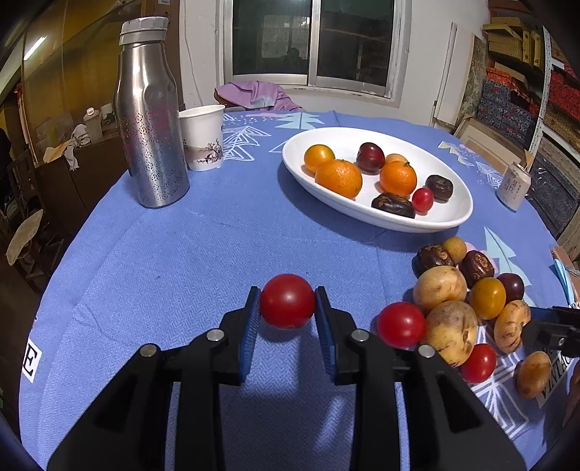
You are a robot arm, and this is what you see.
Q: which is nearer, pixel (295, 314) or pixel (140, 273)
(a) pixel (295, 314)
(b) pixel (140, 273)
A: a
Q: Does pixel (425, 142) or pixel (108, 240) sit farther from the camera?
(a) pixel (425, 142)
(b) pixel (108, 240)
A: a
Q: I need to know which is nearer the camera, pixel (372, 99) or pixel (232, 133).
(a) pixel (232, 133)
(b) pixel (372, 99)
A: a
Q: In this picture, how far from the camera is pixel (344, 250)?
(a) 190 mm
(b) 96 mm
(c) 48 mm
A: a
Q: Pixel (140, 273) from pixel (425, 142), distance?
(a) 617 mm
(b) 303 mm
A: a
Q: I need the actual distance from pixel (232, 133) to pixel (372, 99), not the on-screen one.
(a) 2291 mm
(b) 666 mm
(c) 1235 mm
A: c
